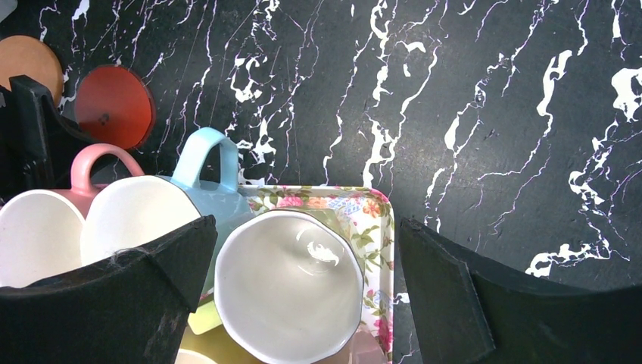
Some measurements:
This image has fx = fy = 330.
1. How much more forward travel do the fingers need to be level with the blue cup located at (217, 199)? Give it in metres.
Around 0.051 m
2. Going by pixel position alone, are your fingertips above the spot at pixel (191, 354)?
Yep
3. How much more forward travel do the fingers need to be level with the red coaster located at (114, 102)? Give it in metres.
Around 0.184 m
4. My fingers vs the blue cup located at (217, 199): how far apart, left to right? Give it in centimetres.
Left: 6.0 cm
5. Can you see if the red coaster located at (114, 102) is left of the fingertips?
Yep
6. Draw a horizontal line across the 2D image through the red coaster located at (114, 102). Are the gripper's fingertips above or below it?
Below
